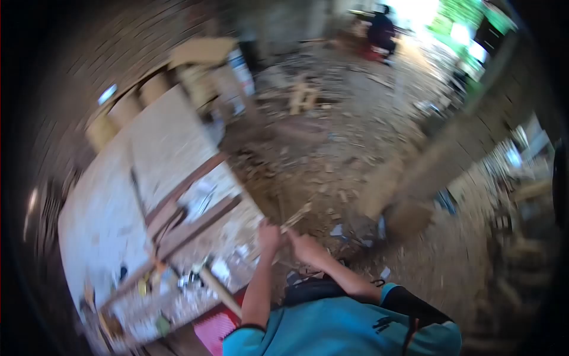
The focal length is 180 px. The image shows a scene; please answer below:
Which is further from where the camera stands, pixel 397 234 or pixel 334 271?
pixel 397 234

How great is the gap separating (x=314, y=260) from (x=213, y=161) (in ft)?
1.809

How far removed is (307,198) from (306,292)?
3.425 feet

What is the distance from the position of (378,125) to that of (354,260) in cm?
146.0

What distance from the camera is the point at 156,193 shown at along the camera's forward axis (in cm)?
65.8

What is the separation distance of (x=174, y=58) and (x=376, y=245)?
2.640 metres

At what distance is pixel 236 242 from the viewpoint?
0.587 metres

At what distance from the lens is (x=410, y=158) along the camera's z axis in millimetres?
1296

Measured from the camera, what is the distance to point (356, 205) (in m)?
1.384

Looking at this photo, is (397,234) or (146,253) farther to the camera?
(397,234)

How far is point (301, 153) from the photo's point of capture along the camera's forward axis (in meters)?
1.655

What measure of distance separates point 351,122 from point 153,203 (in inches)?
74.41

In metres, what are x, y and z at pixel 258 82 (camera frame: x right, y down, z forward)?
(-0.390, -1.347, 2.147)

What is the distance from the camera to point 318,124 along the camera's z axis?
1747mm

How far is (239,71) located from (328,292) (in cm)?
209.3

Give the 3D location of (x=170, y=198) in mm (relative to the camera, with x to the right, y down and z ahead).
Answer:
(-491, 60, 647)

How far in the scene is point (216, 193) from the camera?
64.2 centimetres

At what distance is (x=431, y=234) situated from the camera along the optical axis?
1279 mm

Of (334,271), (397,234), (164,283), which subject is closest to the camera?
(334,271)

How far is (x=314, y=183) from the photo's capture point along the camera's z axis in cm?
152.0

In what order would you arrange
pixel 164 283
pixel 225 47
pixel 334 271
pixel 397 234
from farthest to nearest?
pixel 225 47 > pixel 397 234 > pixel 164 283 > pixel 334 271

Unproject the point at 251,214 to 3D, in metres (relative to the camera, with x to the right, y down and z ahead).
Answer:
(-0.129, 0.106, 0.621)
